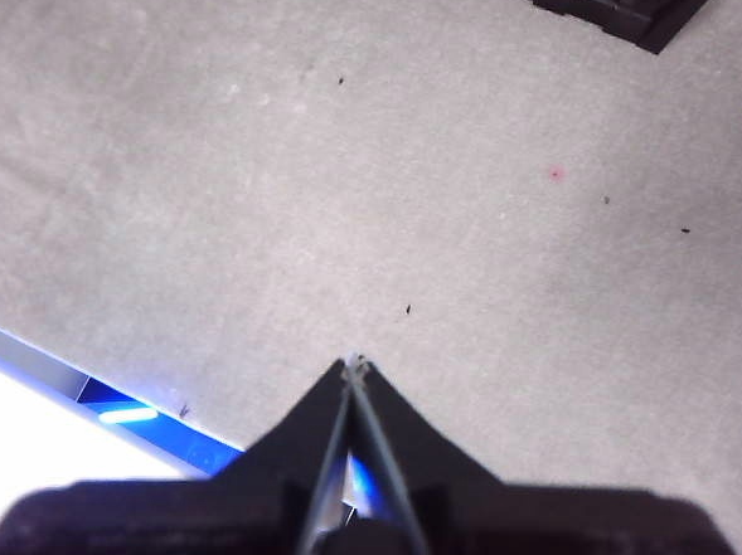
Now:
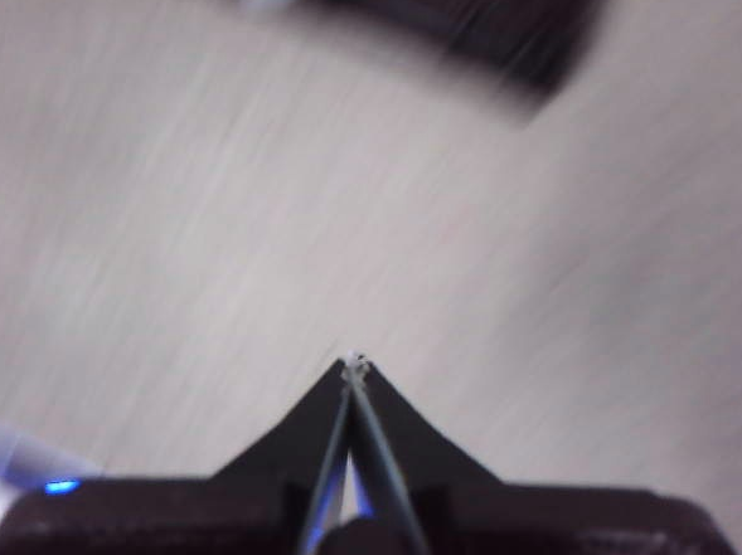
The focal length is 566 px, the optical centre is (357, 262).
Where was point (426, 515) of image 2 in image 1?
on the gripper
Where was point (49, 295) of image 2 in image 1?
[125, 240]
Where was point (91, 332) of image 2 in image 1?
[166, 281]
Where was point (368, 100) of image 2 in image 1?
[462, 35]
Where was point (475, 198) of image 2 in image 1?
[578, 151]
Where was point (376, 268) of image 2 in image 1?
[462, 226]
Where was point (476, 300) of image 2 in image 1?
[572, 265]
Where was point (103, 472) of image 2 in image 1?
[179, 420]
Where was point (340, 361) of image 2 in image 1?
on the gripper
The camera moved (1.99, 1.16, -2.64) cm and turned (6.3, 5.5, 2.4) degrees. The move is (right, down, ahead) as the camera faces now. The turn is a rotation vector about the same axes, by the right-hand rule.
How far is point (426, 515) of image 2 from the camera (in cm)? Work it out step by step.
Same point in image 1: it moves with the camera, so can't triangulate
Depth ≈ 6.8 cm
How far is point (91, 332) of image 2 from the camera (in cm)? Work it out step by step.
Same point in image 1: (166, 281)
Lens distortion: small
Without the rotation = (166, 281) rotated by (-6.3, -5.5, -2.4) degrees = (103, 355)
Shift in y = 355 - 332 = 23 px
Pixels from centre = 355 - 262 = 93 px
Depth = (focal length * move down - pixels from centre * move ahead) / shift = (566 * 1.16 - 93 * (-2.64)) / 23 = (656.56 - (-245.52)) / 23 = 902.08 / 23 = 39.2 cm
